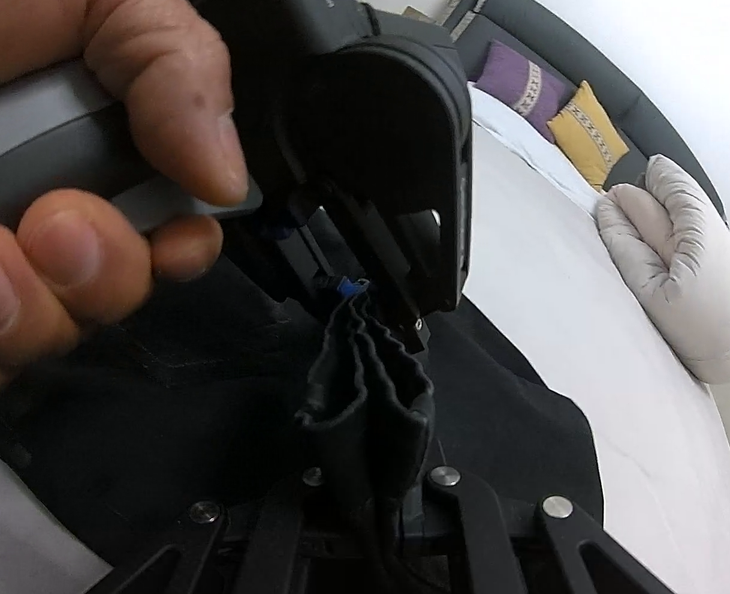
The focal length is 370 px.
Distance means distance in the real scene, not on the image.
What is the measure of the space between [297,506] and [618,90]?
2011 mm

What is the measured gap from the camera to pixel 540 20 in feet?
4.004

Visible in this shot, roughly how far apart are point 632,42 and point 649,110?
373 millimetres

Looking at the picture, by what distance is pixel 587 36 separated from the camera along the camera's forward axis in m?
1.258

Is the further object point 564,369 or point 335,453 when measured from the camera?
point 564,369

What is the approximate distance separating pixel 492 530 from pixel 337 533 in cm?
3.4

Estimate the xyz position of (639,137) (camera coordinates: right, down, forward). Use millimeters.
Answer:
(1370, -819, 1382)

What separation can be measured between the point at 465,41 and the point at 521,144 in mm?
685

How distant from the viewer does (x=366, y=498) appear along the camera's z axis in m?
0.074

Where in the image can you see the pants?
(367,390)

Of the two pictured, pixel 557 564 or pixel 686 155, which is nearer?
pixel 557 564

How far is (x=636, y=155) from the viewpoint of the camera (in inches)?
55.61

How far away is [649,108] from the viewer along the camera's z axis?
127.9 cm

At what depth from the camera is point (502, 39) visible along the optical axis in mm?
1324

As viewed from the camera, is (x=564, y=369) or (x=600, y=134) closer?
(x=564, y=369)

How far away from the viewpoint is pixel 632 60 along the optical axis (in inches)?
48.33

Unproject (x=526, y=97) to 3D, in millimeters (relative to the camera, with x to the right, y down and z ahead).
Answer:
(665, -842, 1302)

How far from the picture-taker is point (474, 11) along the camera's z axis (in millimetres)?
1314
